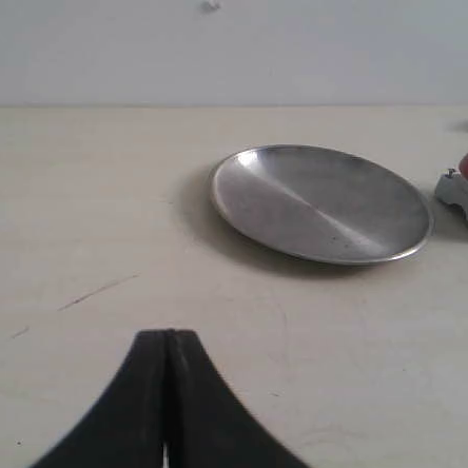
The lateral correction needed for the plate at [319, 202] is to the right.
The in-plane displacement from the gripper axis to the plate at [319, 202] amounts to 0.146 m right and 0.078 m down.
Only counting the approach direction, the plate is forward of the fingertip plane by 0.372 m.
